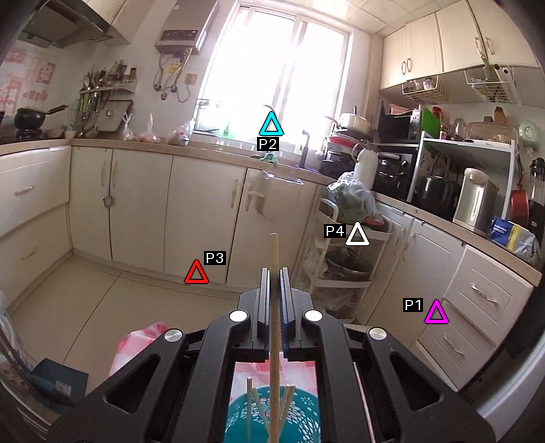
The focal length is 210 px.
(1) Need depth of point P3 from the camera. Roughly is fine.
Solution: 1108mm
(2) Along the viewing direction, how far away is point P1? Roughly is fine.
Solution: 574mm
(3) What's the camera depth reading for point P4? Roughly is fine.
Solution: 879mm
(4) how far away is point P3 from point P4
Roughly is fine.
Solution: 869mm
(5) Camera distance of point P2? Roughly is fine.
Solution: 1471mm
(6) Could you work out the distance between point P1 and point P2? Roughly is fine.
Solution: 1554mm
